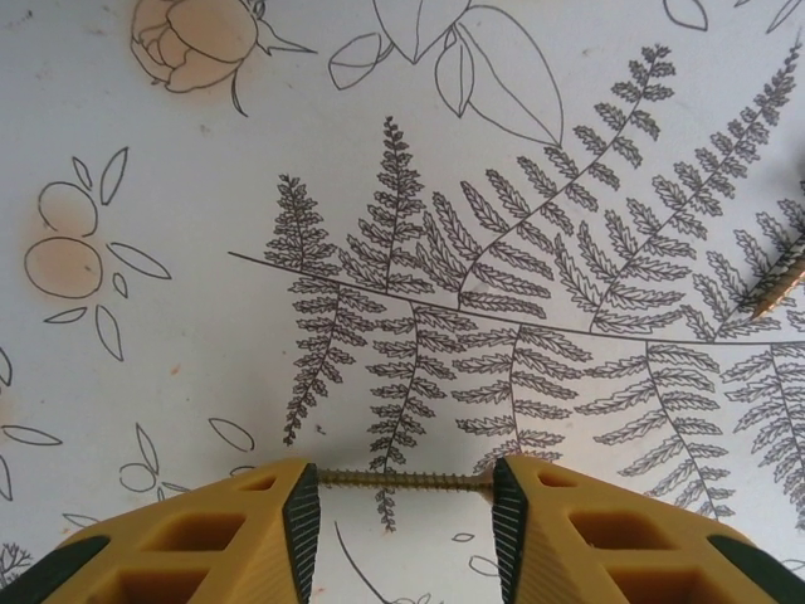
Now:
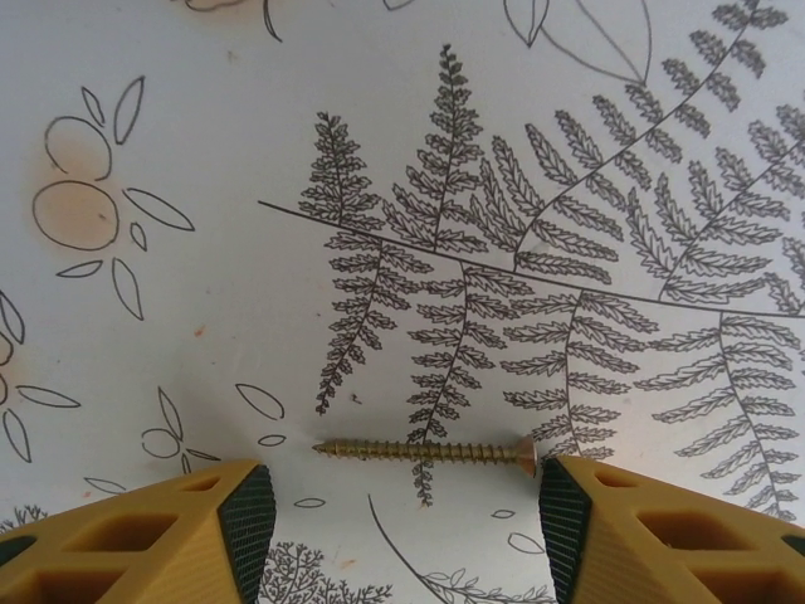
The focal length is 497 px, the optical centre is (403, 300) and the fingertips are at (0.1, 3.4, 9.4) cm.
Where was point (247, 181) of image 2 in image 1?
[218, 235]
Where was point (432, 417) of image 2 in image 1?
[391, 446]
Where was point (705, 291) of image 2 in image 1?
[630, 322]
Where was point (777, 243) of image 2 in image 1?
[688, 279]
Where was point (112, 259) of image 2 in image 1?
[96, 306]
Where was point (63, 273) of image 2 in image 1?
[50, 320]
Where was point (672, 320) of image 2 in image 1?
[603, 349]
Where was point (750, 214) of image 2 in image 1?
[662, 254]
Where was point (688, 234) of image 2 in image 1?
[610, 273]
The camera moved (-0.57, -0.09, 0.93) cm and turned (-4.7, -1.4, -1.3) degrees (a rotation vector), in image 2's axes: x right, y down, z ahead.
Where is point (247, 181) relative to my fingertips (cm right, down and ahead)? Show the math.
Match in image 1: (218, 235)
Lens distortion: small
With the camera's turn undone = (218, 235) rotated by (4.7, 1.4, 1.3) degrees = (231, 190)
Parallax in x = 231 - 247 = -16 px
Pixels from centre = 231 - 403 = -172 px
Depth = (focal length * move right - pixels from centre * move ahead) / parallax = (497 * (-0.57) - (-172) * 0.93) / (-16) = (-283.29 - (-159.96)) / (-16) = -123.33 / (-16) = 7.7 cm
Right of the camera = (x - centre x) * depth / focal length = (247 - 403) * 7.7 / 497 = -2.4 cm
Down from the camera = (y - centre y) * depth / focal length = (181 - 300) * 7.7 / 497 = -1.8 cm
Offset = (right, down, depth) - fingertips = (-2.4, -1.8, 7.7) - (0.1, 3.4, 9.4) = (-2.5, -5.2, -1.7) cm
Between the fingers? no
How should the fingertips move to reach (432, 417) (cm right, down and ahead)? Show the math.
Match in image 1: (391, 446)
Lens distortion: small
With the camera's turn undone = (391, 446) rotated by (4.7, 1.4, 1.3) degrees = (400, 402)
Parallax in x = 400 - 432 = -32 px
Pixels from centre = 400 - 403 = -3 px
Depth = (focal length * move right - pixels from centre * move ahead) / parallax = (497 * (-0.57) - (-3) * 0.93) / (-32) = (-283.29 - (-2.79)) / (-32) = -280.5 / (-32) = 8.8 cm
Right of the camera = (x - centre x) * depth / focal length = (432 - 403) * 8.8 / 497 = 0.5 cm
Down from the camera = (y - centre y) * depth / focal length = (417 - 300) * 8.8 / 497 = 2.1 cm
Offset = (right, down, depth) - fingertips = (0.5, 2.1, 8.8) - (0.1, 3.4, 9.4) = (0.4, -1.3, -0.6) cm
Between the fingers? maybe
